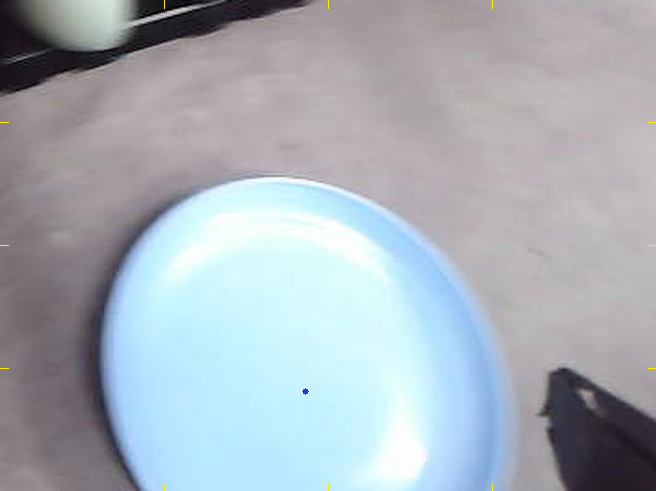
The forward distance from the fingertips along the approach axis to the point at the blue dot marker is 23.6 centimetres.
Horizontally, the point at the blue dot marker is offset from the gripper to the right.
